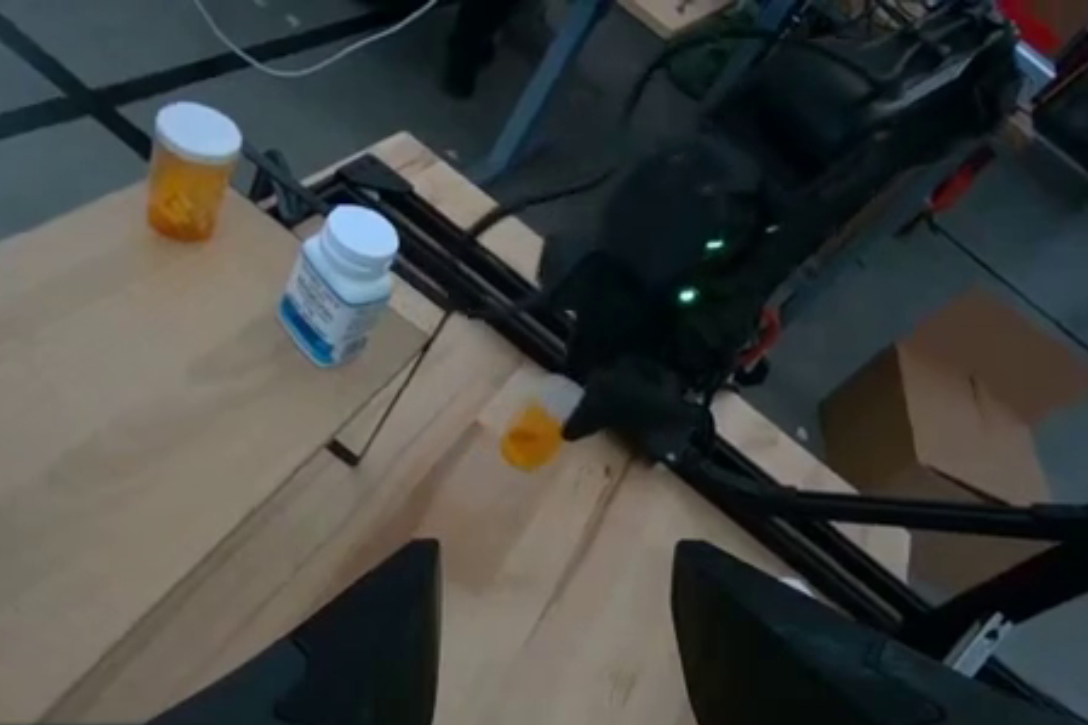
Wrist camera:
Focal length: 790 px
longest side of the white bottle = 3.5 inches
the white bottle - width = 2.2 inches
